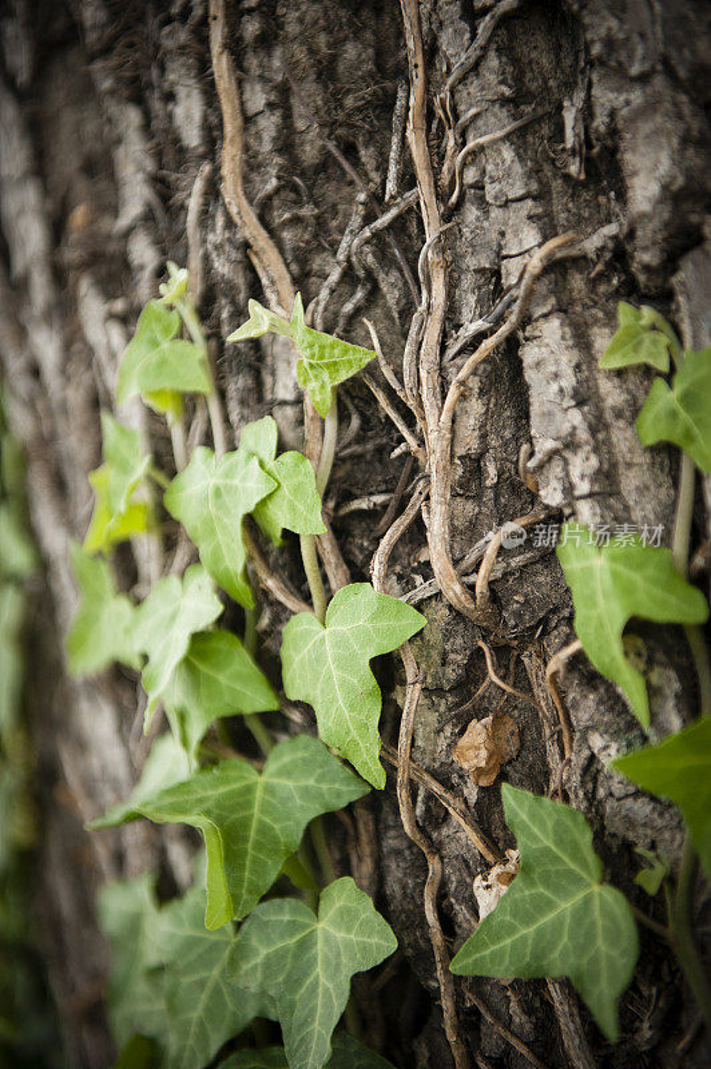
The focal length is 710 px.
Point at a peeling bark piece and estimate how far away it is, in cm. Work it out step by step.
Position in the image: (487, 747)
Opposite edges: (469, 774), (508, 715)
Size in pixels = √((508 - 469)² + (774 - 715)²) = 71 px
Real size ≈ 2.1 cm
Distance = focal length × real size / size in pixels = 710 × 2.1 / 71 = 21.0 cm
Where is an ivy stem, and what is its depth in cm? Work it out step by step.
Position in the image: (321, 488)
Opposite edges: (316, 616), (334, 386)
Size in pixels = √((334 - 316)² + (616 - 386)²) = 231 px
Real size ≈ 7.3 cm
Distance = focal length × real size / size in pixels = 710 × 7.3 / 231 = 22.4 cm
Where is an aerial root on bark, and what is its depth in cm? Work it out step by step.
Position in the image: (557, 698)
Opposite edges: (560, 650), (561, 778)
Size in pixels = √((561 - 560)² + (778 - 650)²) = 128 px
Real size ≈ 3.6 cm
Distance = focal length × real size / size in pixels = 710 × 3.6 / 128 = 20.0 cm
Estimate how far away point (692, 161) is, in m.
0.182
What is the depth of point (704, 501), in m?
0.188
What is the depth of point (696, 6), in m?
0.181
